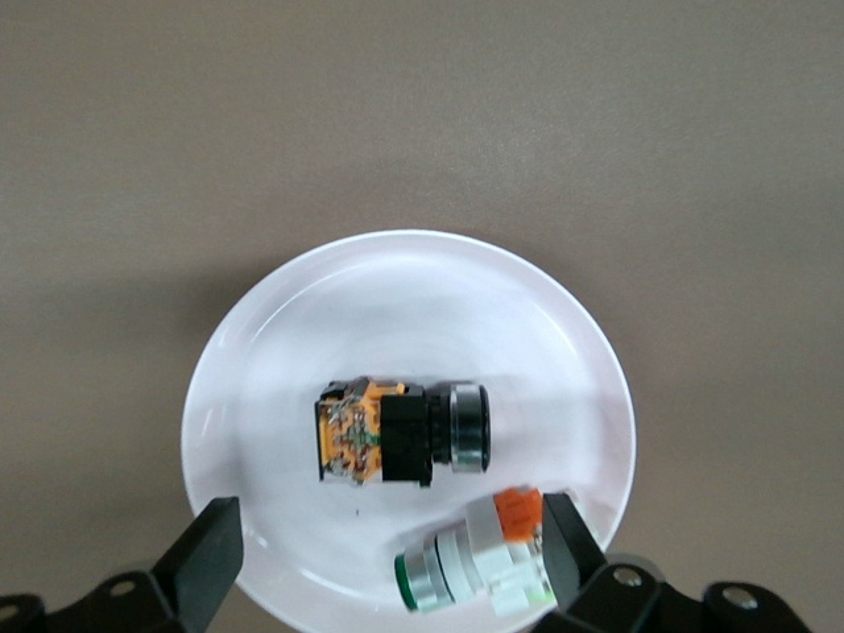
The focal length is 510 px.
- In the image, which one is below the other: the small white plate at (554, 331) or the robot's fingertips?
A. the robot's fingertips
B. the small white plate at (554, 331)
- A
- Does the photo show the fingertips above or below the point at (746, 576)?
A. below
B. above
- B
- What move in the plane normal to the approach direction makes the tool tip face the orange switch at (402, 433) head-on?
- Right by 0.1 inches; up by 0.5 inches.
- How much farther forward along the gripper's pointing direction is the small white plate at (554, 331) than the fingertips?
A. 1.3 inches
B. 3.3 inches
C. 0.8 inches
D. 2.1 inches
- D
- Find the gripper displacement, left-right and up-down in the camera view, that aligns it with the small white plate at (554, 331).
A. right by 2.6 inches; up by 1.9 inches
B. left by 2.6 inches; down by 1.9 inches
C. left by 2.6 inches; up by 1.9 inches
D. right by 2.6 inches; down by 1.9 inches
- A
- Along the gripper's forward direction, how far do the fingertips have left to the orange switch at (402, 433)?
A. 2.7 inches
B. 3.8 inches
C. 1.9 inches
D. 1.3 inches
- D
